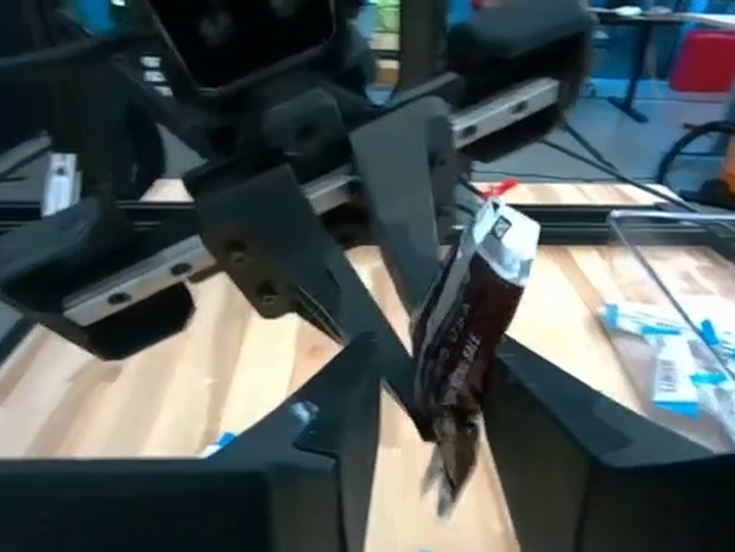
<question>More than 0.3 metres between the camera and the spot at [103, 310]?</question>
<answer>No</answer>
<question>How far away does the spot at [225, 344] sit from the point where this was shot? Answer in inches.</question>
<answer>It's 17.3 inches away.</answer>
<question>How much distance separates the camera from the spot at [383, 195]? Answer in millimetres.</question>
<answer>Estimated at 132 millimetres.</answer>
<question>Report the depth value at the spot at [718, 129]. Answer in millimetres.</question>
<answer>Approximately 2910 millimetres.</answer>
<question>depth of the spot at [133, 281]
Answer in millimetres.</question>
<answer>149 millimetres, roughly.</answer>
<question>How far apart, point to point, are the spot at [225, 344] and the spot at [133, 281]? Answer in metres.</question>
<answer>The distance is about 0.299 metres.</answer>
